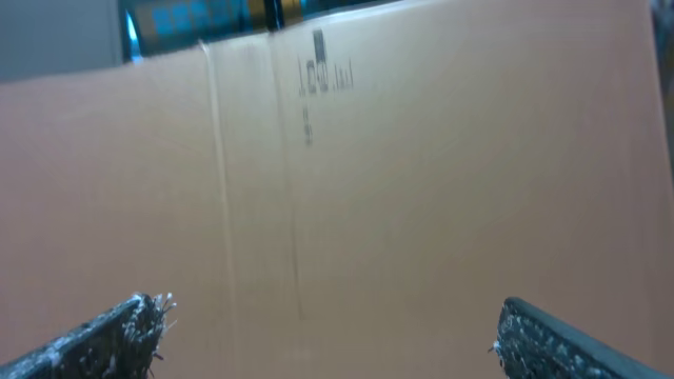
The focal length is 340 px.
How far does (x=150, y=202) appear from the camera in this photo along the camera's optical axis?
0.72 metres

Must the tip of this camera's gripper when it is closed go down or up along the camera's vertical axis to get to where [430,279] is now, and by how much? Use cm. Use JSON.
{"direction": "down", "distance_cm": 13.6}

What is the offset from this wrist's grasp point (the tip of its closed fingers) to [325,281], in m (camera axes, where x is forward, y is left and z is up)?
(0.568, 0.015, -0.147)

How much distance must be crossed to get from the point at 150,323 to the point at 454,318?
0.64 meters

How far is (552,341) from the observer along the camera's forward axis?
74 mm

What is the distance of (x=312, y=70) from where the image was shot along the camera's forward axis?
0.67m

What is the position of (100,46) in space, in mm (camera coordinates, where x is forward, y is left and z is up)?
(750, 517, 313)

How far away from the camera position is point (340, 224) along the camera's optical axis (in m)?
0.66

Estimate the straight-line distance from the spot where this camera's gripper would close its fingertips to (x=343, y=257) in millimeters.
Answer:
573

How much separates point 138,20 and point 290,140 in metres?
0.44

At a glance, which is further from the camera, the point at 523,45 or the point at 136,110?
the point at 136,110

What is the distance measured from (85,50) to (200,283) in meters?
0.58

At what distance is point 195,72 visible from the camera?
71.0 cm

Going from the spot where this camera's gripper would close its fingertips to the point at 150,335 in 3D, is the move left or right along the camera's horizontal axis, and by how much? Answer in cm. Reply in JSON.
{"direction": "left", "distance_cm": 4.9}

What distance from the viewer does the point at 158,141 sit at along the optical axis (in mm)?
718

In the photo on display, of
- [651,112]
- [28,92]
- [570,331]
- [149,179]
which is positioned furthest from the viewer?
[28,92]

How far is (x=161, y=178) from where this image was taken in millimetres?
715

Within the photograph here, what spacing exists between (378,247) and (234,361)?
1.222 ft

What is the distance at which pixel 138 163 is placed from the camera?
72.3cm

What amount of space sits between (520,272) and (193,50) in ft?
2.55

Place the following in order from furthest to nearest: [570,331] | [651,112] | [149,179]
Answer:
[149,179] → [651,112] → [570,331]

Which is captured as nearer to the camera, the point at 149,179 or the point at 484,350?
the point at 484,350

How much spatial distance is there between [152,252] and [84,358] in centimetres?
73.7

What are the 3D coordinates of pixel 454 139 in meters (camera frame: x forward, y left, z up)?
(0.631, -0.223, 0.089)

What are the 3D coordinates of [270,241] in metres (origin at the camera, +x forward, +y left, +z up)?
(0.681, 0.127, -0.107)

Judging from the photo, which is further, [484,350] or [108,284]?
[108,284]

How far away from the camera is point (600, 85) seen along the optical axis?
1.951 ft
